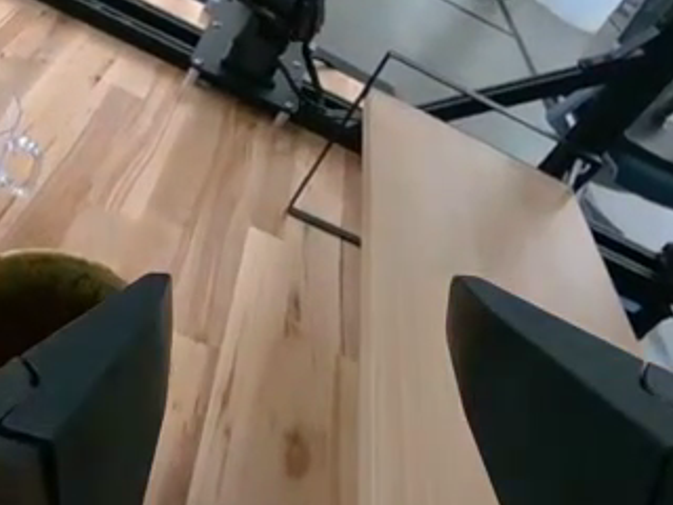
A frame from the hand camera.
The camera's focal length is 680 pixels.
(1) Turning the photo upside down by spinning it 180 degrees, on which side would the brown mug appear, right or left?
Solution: Right.
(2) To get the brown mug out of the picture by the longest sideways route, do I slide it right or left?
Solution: Right.
